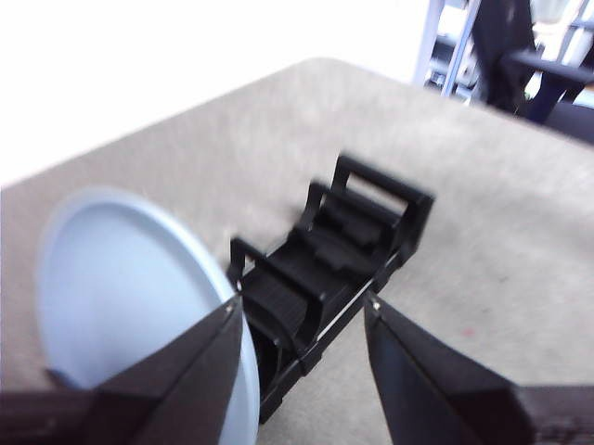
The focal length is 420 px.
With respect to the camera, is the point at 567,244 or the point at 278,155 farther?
the point at 278,155

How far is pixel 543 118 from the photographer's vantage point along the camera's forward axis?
3.802 ft

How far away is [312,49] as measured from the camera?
88.4 cm

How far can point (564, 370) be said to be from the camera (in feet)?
1.250

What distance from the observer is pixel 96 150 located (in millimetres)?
591

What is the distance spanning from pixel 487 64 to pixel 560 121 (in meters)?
0.278

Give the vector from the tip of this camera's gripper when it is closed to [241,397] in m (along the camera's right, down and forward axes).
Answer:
(-0.033, 0.065, 0.090)

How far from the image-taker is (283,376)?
33.8 cm

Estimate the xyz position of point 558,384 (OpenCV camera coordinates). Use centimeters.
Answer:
(22.3, 14.1, 37.0)

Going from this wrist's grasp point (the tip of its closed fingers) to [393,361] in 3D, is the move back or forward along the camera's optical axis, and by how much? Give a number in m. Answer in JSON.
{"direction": "back", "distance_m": 0.032}

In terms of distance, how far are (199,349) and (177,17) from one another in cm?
61.0

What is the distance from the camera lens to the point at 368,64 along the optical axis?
1108mm

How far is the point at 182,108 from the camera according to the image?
68.7 cm

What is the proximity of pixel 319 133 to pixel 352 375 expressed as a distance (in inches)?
15.96

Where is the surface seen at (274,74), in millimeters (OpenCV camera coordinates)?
(-57, -284, 806)

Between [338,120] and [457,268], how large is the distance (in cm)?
33.6

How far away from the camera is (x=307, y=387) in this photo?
0.359 meters

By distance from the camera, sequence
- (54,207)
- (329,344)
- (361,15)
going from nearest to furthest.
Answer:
1. (329,344)
2. (54,207)
3. (361,15)

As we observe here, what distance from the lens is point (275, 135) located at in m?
0.652

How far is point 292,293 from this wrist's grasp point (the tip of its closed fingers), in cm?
27.2

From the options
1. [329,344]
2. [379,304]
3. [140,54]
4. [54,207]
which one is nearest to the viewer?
[379,304]

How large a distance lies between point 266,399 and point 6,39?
451 millimetres

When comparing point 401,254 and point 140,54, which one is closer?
point 401,254

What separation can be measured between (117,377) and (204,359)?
0.059 ft

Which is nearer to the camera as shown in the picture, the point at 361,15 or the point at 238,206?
the point at 238,206

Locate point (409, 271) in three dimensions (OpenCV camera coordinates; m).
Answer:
(0.116, 0.053, 0.462)

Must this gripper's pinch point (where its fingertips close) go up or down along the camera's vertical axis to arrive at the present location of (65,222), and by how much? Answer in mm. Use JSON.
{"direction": "up", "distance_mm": 28}
